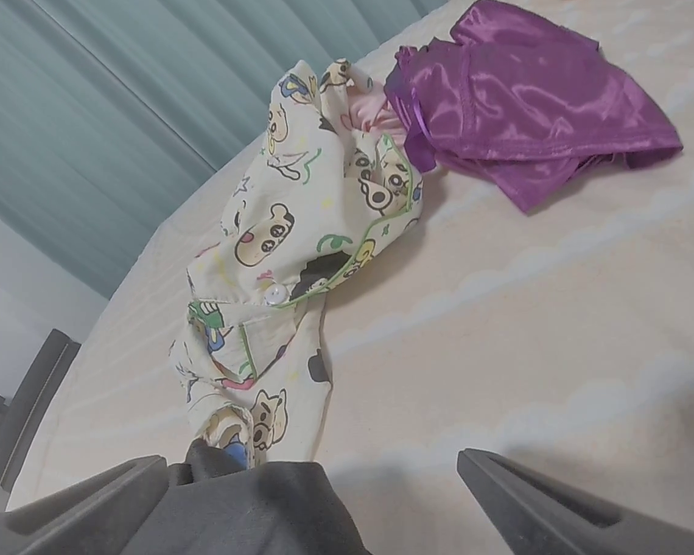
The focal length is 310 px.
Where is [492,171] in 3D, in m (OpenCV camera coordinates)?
(0.089, -0.064, 0.182)

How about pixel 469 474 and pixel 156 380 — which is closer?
pixel 469 474

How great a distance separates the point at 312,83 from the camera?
275 mm

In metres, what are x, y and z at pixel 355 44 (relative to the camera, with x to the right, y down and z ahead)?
(0.062, -0.974, 1.171)

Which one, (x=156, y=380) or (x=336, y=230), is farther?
(x=156, y=380)

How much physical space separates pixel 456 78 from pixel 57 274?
2.840 m

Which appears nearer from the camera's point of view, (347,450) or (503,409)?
(503,409)

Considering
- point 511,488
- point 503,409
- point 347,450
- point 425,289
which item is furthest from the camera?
point 425,289

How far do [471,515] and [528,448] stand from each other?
0.033 metres

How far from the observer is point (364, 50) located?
118.8cm

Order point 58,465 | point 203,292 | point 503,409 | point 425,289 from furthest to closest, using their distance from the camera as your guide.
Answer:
point 58,465
point 203,292
point 425,289
point 503,409

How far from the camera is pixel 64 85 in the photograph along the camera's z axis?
42.89 inches

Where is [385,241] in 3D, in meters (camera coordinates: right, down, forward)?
(0.025, -0.023, 0.203)

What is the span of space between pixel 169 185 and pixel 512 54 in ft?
5.928

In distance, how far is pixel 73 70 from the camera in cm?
105.6

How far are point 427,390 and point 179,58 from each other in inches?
64.15

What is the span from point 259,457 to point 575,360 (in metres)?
0.170

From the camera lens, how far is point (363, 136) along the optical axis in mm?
245

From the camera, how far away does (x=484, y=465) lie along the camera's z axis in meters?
0.081

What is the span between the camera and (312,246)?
197 mm

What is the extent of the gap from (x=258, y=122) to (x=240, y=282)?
4.656 feet

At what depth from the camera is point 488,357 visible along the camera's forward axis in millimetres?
138

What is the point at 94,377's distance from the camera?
20.62 inches
